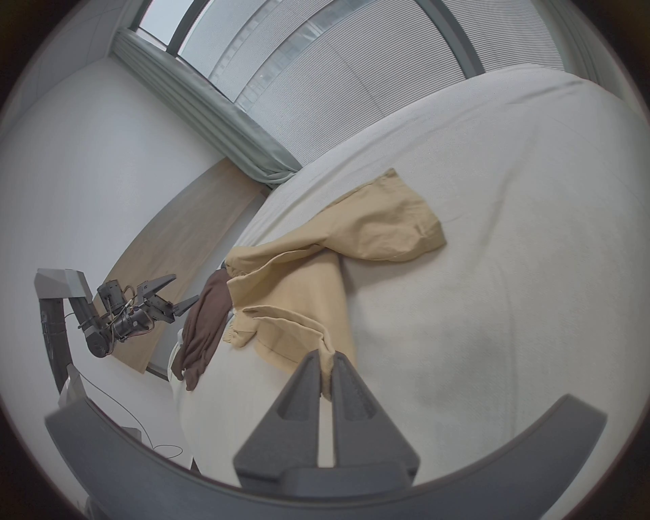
- how far the surface at column 213, row 119 from the surface at column 214, row 134
Roughly is fine.
- 11 cm
- For the log: distance between the surface at column 191, row 135 and the surface at column 484, row 236? Roughly is fine.
- 169 cm
- Is the surface at column 484, row 236 further away from the camera than the surface at column 213, row 119?
- Nope
- how far away is the surface at column 191, row 135 from the camera in this shot
Roughly is fine.
- 94 cm
- closest to cam between the surface at column 214, row 134 and the surface at column 412, row 164?
- The surface at column 412, row 164
- What's the depth of the surface at column 215, row 259 in this frame? Roughly is fine.
- 94 cm
- Checking: how far is the surface at column 285, row 175 from my camera right now? Roughly is fine.
- 121 cm
